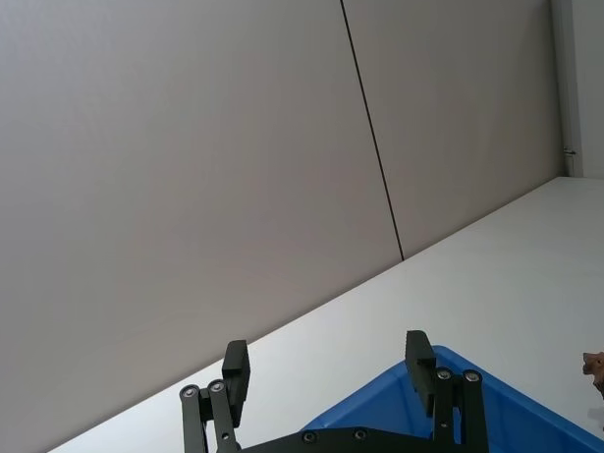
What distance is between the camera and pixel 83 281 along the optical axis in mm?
444

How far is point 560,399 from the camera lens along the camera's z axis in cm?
33.1

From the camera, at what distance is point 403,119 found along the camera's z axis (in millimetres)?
605

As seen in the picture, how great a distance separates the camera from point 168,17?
1.445 ft

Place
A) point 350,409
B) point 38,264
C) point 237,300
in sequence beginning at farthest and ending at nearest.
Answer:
point 237,300
point 38,264
point 350,409

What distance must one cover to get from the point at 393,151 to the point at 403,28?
185mm

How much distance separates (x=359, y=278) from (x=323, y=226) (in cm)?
11.2

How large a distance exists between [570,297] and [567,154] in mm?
446

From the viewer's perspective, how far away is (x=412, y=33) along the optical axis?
0.58 m

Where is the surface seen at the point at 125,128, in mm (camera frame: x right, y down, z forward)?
(-202, -113, 440)

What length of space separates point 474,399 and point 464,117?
61.5 centimetres

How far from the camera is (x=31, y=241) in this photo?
1.369ft

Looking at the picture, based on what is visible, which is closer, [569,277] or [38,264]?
[38,264]

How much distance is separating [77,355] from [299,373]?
0.26 meters

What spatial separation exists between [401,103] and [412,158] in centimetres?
9.0

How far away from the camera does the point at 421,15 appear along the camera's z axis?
58.6cm

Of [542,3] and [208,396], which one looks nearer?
[208,396]

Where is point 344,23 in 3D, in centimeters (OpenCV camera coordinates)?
(6.0, -28.7, 53.6)

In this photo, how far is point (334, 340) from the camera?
0.50m

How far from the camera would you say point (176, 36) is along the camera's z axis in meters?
0.45

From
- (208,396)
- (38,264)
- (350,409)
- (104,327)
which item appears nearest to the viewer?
(208,396)

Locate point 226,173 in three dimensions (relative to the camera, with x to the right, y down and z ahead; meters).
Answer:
(-0.097, -0.069, 0.499)

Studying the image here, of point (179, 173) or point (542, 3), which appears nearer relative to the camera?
point (179, 173)
